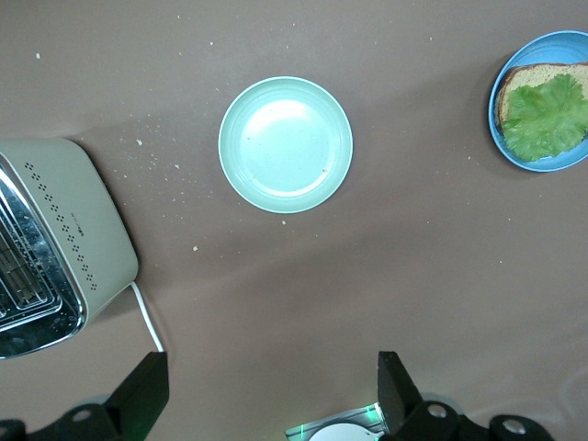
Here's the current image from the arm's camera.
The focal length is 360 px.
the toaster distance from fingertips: 0.35 m
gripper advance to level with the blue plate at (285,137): 0.39 m
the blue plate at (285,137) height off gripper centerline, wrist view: 0.16 m up
